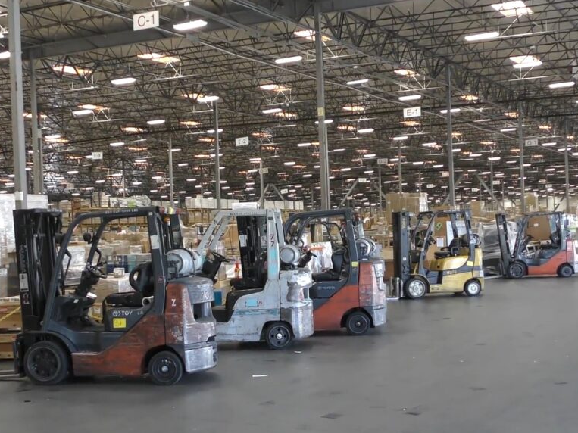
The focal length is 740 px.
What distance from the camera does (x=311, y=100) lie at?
32331mm

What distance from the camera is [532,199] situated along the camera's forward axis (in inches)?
1481

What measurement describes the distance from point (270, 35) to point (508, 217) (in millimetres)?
16477

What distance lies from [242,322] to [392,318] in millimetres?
3918

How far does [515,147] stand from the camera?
47079mm

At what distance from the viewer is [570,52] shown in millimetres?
25614

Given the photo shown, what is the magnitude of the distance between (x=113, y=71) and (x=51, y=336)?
725 inches

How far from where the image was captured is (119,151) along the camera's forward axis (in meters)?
40.0

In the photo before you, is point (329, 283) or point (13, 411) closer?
point (13, 411)

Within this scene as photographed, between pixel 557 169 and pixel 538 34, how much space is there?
135 ft

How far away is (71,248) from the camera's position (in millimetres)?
11967

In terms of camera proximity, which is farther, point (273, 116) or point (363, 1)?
point (273, 116)

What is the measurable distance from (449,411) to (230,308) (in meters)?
4.26

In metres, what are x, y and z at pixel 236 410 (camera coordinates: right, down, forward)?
(-0.45, 1.68, 6.34)

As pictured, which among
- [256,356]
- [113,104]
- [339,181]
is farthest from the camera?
[339,181]

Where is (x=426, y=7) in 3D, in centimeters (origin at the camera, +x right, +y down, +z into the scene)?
(372, -569, 2031)

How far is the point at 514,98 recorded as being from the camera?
3079 cm

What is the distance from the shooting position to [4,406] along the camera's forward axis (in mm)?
6644

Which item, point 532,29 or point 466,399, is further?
point 532,29

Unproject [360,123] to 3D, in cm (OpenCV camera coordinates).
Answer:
(357, -470, 3733)

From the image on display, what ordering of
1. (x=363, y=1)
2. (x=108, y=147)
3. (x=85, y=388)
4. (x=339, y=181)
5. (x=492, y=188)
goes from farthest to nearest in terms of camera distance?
(x=339, y=181), (x=492, y=188), (x=108, y=147), (x=363, y=1), (x=85, y=388)

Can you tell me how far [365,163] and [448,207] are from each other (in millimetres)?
22330

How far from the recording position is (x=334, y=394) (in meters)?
6.93
